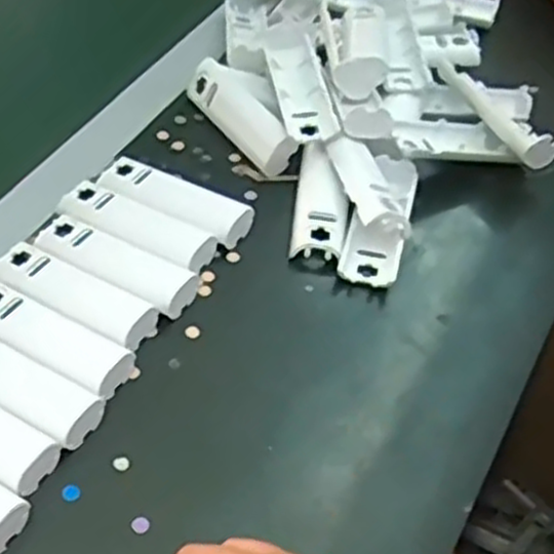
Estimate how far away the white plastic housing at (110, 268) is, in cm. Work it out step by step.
Edge pixels: (44, 227), (192, 301)
Physical size ≈ 10.0 cm
Size in the image = √((192 - 44)² + (301 - 227)²) = 165 px
Focal length ≈ 790 px
Depth = focal length · physical size / size in the image = 790 · 10.0 / 165 = 47.9 cm
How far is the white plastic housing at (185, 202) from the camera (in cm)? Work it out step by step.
Edge pixels: (111, 164), (248, 232)
Physical size ≈ 9.8 cm
Size in the image = √((248 - 111)² + (232 - 164)²) = 153 px
Depth = focal length · physical size / size in the image = 790 · 9.8 / 153 = 50.6 cm
